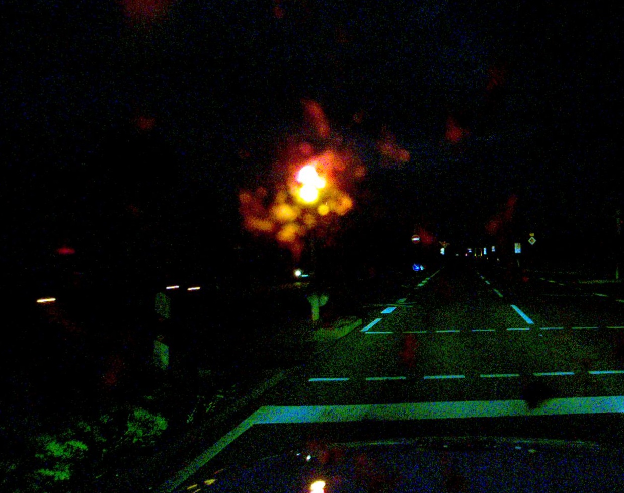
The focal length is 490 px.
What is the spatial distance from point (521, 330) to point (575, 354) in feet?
7.87

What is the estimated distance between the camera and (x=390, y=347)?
26.2ft

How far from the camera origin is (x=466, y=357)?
7036 millimetres

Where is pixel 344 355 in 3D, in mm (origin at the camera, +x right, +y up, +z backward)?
(484, -1662, -7638)

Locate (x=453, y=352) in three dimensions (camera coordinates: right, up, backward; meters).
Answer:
(2.11, -1.61, -7.22)

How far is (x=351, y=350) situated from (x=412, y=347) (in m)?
1.00

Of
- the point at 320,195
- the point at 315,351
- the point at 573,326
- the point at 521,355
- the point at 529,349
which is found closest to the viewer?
the point at 521,355

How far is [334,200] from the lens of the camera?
1130 centimetres

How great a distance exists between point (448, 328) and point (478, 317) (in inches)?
76.5

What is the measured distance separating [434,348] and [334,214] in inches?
179

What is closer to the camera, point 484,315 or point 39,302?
point 484,315

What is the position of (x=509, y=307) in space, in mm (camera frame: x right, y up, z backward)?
(5376, -1702, -12846)

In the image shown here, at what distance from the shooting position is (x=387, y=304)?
15.5 m

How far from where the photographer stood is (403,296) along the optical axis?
1827 cm

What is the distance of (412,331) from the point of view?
9595 mm

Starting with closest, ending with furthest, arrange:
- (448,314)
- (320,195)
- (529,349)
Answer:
(529,349), (320,195), (448,314)

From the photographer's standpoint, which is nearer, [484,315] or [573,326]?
[573,326]

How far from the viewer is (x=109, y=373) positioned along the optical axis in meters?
4.55

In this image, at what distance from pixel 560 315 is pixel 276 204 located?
28769mm

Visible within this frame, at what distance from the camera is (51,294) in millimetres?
14028

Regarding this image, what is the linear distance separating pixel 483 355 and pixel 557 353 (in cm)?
110

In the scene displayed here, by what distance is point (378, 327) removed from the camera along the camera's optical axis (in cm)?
1051

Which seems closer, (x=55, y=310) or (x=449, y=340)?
(x=449, y=340)
